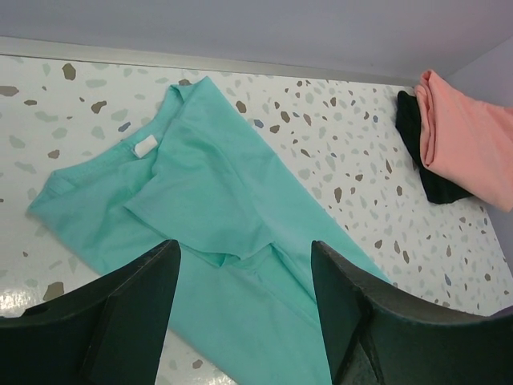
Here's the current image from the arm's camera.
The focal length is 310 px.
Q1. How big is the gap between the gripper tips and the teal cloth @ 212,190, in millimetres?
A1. 232 millimetres.

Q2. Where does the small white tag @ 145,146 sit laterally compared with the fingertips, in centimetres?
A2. 12.0 centimetres to the left.

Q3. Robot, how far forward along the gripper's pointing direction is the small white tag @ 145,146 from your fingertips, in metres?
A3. 0.192 metres.

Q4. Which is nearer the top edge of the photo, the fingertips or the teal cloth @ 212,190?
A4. The teal cloth @ 212,190.

